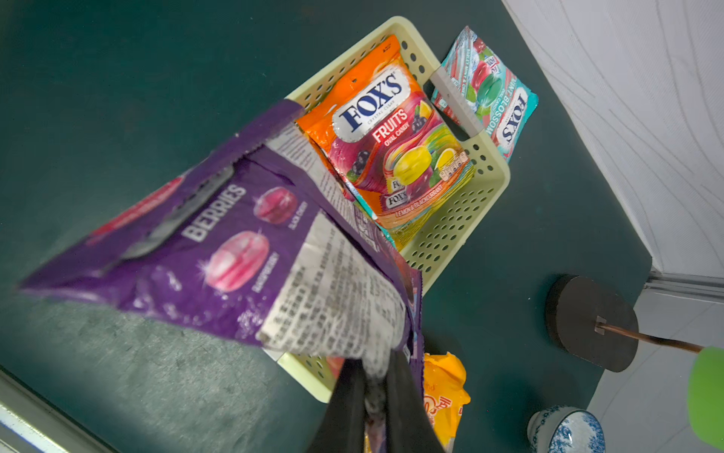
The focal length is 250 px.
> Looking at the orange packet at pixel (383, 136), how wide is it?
7 inches
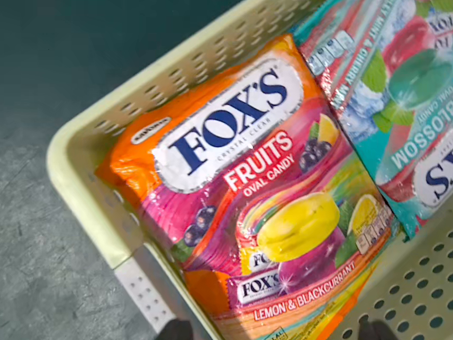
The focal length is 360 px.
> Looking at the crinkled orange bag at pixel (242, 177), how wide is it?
5 inches
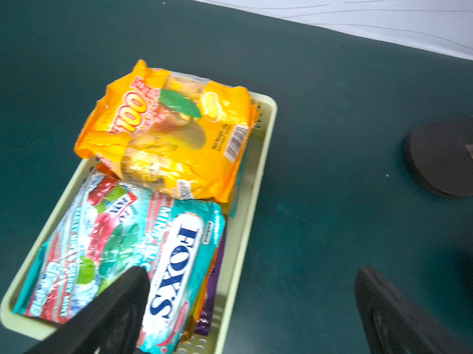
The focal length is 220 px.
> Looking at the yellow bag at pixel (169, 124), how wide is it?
7 inches
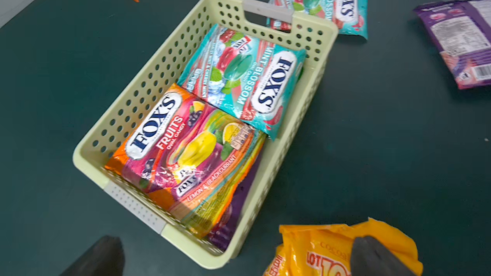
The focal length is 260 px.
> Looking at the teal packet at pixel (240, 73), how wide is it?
6 inches
